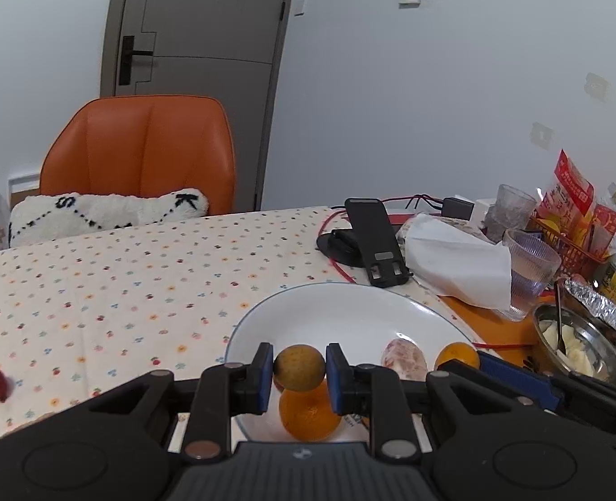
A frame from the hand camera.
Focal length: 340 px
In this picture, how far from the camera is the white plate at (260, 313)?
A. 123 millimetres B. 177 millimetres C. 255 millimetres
C
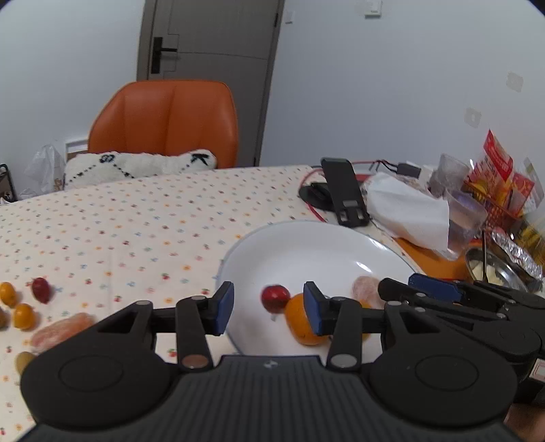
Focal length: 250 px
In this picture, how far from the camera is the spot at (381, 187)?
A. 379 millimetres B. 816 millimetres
A
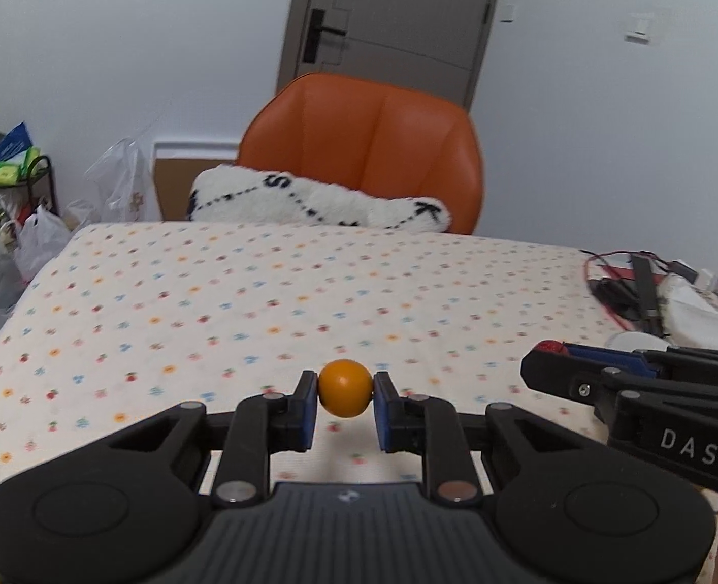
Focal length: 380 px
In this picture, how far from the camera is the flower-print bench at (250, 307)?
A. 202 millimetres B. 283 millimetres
B
